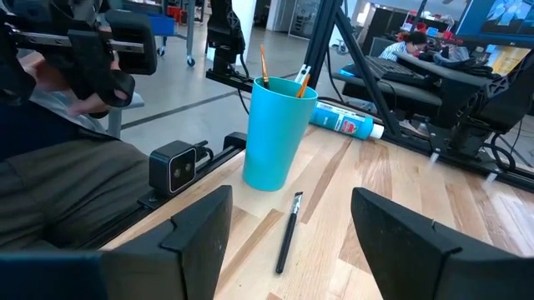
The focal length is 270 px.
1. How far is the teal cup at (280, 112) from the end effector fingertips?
Approx. 192 mm.
